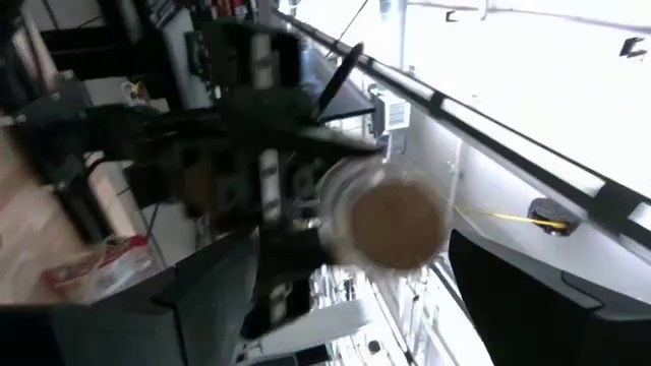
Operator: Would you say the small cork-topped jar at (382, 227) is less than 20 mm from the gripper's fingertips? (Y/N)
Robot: Y
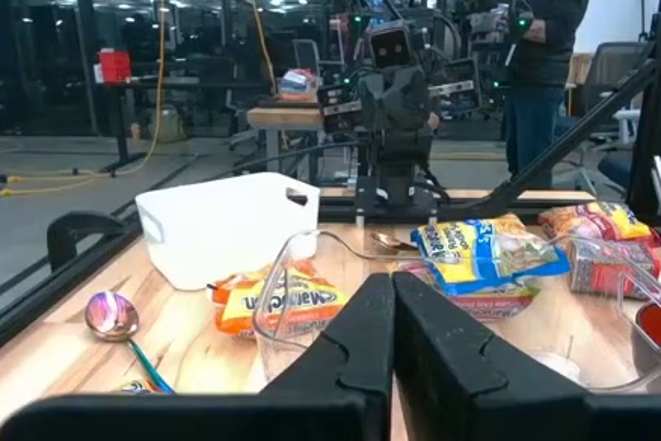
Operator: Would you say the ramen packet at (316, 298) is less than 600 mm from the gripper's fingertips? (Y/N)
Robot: Y
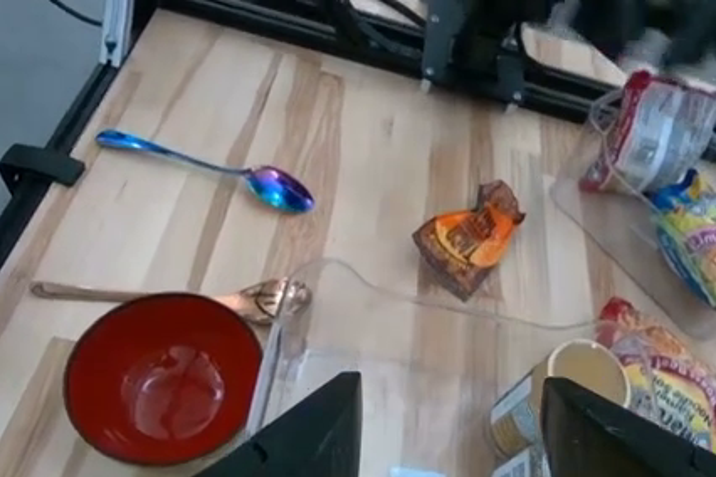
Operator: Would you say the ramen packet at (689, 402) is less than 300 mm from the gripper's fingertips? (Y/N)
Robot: N
